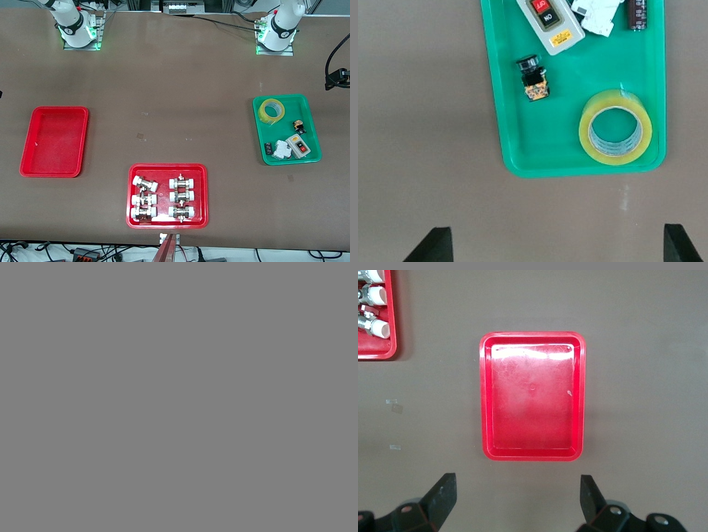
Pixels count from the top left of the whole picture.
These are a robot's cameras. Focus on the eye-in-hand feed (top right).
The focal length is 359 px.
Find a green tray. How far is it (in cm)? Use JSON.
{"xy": [562, 138], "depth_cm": 60.0}
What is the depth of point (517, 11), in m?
0.54
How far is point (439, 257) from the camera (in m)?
0.14
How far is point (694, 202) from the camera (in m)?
0.63
